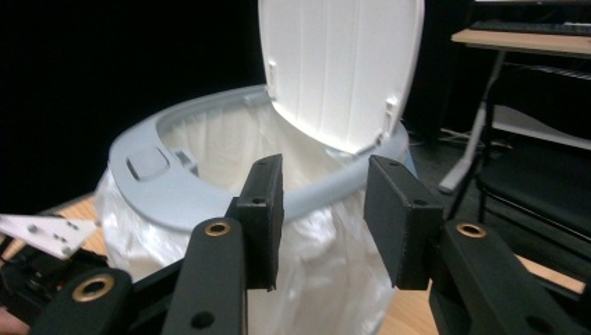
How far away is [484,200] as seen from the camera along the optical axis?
1.183 meters

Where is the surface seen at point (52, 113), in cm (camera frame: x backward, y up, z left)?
(-116.0, 20.6, 93.6)

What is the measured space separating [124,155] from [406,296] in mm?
359

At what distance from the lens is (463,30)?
136.5 cm

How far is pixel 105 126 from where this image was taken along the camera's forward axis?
1.309m

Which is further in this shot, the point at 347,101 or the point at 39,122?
the point at 39,122

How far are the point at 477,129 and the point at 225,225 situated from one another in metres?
1.891

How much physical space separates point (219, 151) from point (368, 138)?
0.164m

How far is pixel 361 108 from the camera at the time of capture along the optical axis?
231 millimetres

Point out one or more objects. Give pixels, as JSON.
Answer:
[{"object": "grey rim ring", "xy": [209, 203]}]

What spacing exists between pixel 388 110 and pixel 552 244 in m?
1.463

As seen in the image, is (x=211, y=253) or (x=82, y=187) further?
(x=82, y=187)

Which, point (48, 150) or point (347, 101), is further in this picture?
point (48, 150)

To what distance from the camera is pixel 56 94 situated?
3.758 feet

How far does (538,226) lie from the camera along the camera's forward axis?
1.305 metres

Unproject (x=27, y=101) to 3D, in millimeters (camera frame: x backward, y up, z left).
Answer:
(-1093, 239, 972)

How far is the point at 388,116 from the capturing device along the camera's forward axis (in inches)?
8.30

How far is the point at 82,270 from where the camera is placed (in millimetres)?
355
